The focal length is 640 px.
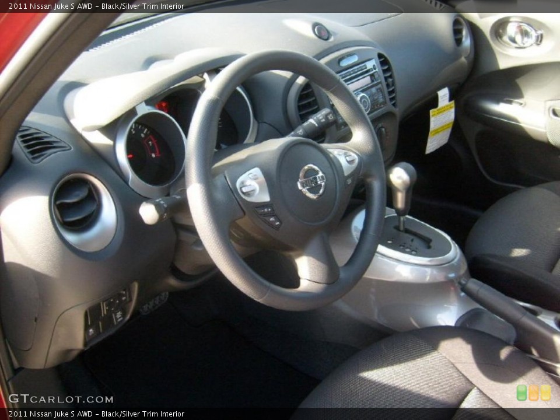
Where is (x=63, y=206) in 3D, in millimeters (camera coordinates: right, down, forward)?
(-376, -7, 1108)

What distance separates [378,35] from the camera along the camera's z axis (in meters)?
1.90

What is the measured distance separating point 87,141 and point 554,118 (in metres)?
1.46

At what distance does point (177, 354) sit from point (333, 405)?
775 mm

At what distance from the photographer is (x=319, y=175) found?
3.79 ft

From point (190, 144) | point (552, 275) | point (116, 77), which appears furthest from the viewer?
point (552, 275)

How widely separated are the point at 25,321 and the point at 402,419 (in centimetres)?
68

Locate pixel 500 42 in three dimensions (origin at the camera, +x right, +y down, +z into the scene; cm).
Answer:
(73, -55, 211)

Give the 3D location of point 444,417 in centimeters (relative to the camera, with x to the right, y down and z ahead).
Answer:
(29, 36, 112)

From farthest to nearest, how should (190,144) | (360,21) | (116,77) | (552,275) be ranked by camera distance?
(360,21) → (552,275) → (116,77) → (190,144)

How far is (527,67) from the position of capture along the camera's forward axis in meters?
2.05

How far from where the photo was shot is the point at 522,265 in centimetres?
153

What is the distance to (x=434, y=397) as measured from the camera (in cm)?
114

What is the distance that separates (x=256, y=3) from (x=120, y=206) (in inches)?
36.7

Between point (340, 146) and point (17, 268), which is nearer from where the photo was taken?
point (17, 268)

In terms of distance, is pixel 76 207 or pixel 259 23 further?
pixel 259 23

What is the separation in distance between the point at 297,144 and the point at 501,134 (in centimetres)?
125

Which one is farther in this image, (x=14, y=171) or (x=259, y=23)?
(x=259, y=23)

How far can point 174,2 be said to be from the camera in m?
1.71

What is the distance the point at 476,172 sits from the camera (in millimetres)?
2277

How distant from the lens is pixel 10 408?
1200 mm

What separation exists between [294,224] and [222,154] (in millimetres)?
203

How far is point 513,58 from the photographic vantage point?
2066 millimetres
